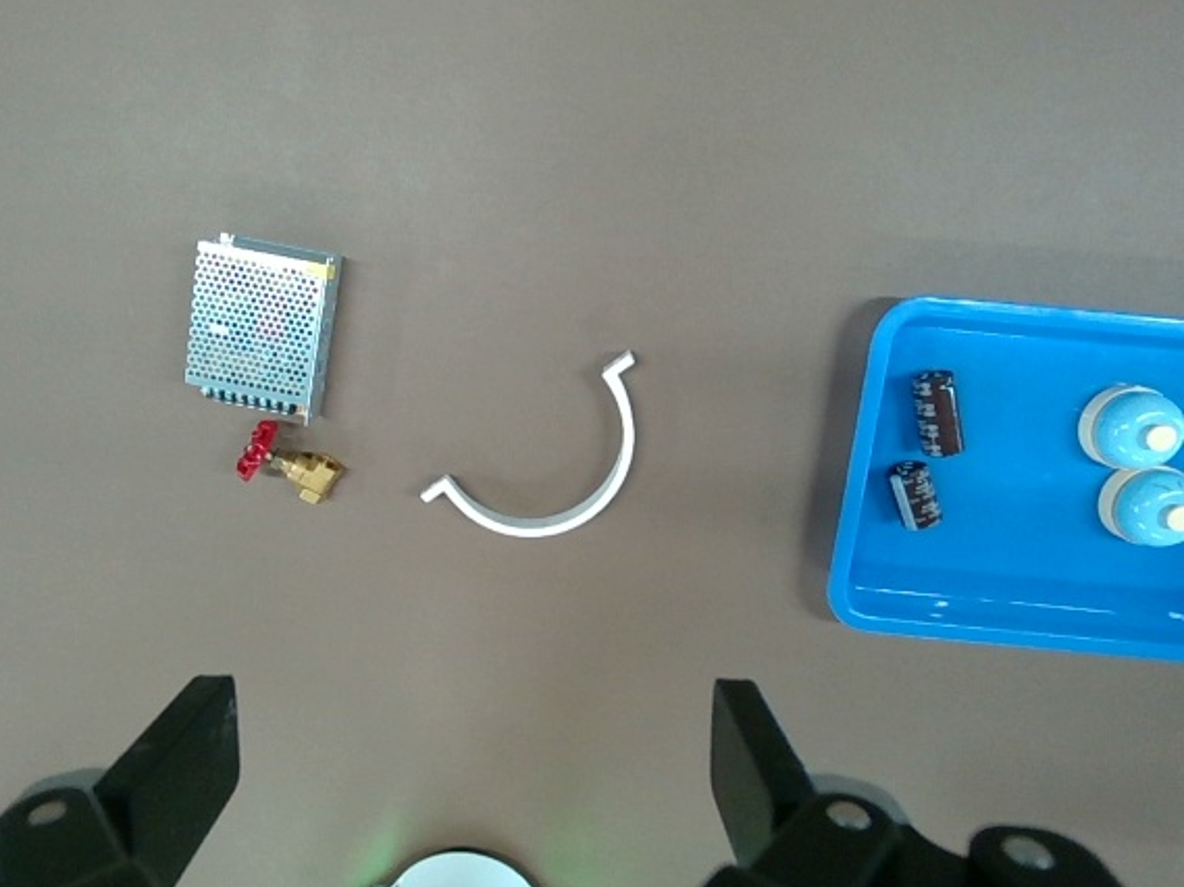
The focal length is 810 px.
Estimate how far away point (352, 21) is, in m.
0.588
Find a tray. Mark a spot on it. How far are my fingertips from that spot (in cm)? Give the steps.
Where the fingertips would meet: pixel (474, 724), depth: about 16.4 cm
Tray: pixel (1020, 567), depth: about 64.7 cm
Forward = object depth - fingertip depth = 64.7 - 16.4 = 48.3 cm
Right of the fingertips: about 41.1 cm
Down from the fingertips: about 5.8 cm
Distance = sqrt(forward^2 + right^2 + down^2) = sqrt(48.3^2 + 41.1^2 + 5.8^2) = 63.7 cm
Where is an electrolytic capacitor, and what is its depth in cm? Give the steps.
Location: (931, 388)
Opposite edges: (931, 371), (943, 455)
Size in the image = sqrt((943 - 931)^2 + (455 - 371)^2) = 85 px
Real size: about 6.5 cm
Depth = focal length * real size / size in the image = 810 * 6.5 / 85 = 61.9 cm
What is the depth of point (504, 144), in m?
0.601
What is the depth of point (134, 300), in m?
0.642
